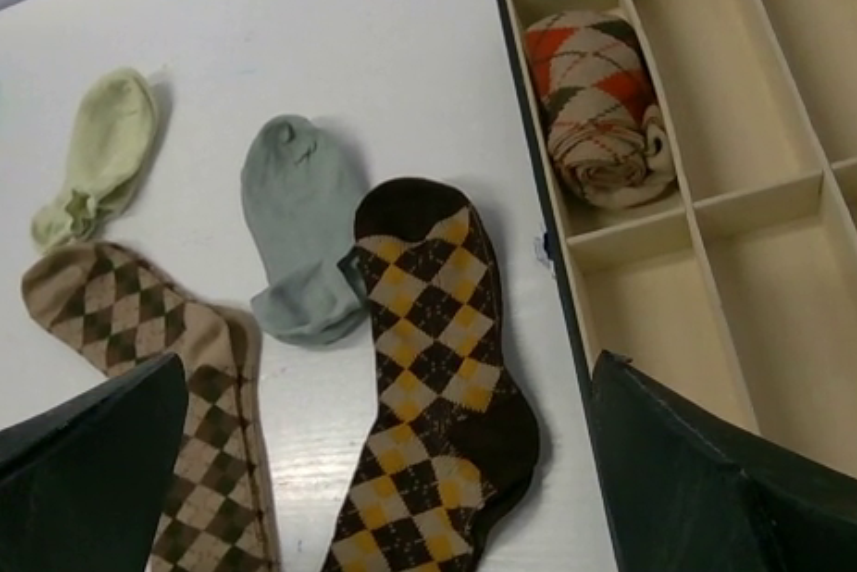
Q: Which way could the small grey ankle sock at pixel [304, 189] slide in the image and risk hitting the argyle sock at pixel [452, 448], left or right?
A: right
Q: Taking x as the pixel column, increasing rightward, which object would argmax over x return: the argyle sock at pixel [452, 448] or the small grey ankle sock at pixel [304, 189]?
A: the argyle sock
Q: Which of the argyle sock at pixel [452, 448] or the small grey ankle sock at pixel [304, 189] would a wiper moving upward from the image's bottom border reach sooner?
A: the argyle sock
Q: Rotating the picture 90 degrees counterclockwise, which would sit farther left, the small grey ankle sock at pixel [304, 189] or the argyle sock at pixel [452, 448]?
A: the small grey ankle sock
